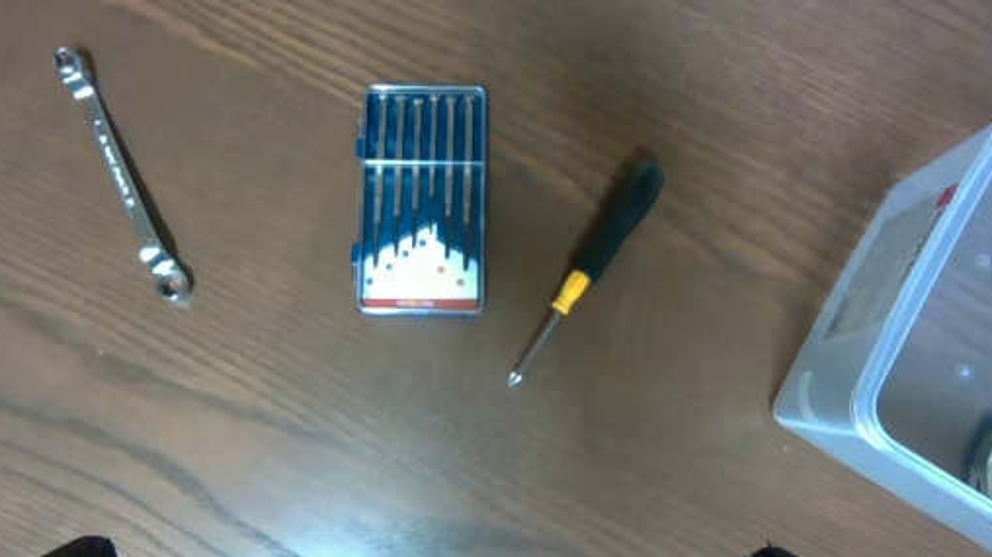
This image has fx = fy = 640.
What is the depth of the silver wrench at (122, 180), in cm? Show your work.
Physical span ≈ 17.2 cm
Endpoints: (61, 50), (181, 304)
Span in the image = √((181 − 61)² + (304 − 50)²) = 281 px
Depth = focal length × physical span ÷ span in the image = 640 × 17.2 ÷ 281 = 39.2 cm
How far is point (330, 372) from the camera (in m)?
0.36
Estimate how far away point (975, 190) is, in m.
0.26
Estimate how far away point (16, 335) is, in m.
0.37
